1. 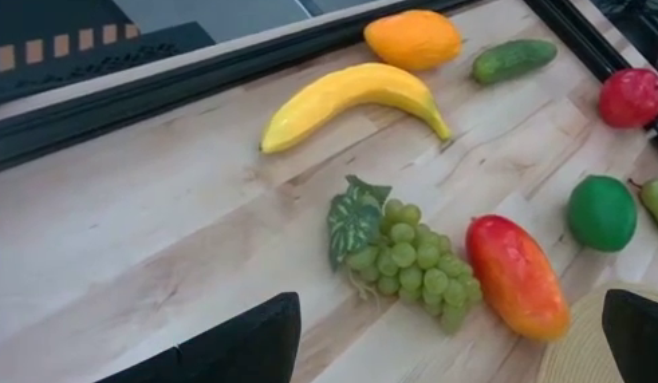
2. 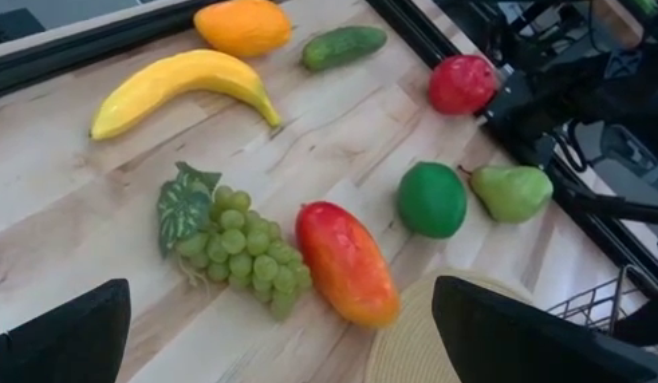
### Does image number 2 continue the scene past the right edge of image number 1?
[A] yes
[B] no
[A]

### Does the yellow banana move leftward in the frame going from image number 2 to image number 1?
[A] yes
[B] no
[B]

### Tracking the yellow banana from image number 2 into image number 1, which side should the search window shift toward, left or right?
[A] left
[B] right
[B]

